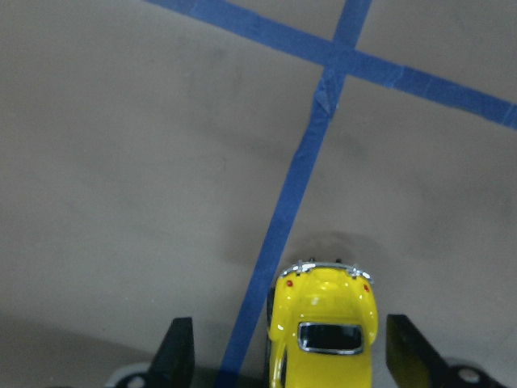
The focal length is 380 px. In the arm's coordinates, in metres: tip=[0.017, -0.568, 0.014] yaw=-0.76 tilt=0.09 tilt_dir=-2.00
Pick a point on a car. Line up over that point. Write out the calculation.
Car: pixel (321, 307)
Spot straight below the gripper: (287, 329)
Error right in the image ≈ 0.013 m
Error up in the image ≈ 0.012 m
Image right, in the arm's axes = (cos(yaw), sin(yaw)) = (cos(-0.76), sin(-0.76)) = (0.725, -0.689)
Image up, in the arm's axes = (-sin(yaw), cos(yaw)) = (0.689, 0.725)
Move = error right · image right + error up · image up = 0.013 · (0.725, -0.689) + 0.012 · (0.689, 0.725) = (0.018, 0.000) m
New position = tip + move = (0.017, -0.568) + (0.018, 0.000) = (0.035, -0.568) m
Distance to move = √(0.018² + 0.000²) = 0.018 m
Already lined up (within 0.02 m)? 0.018 < 0.02, so yes
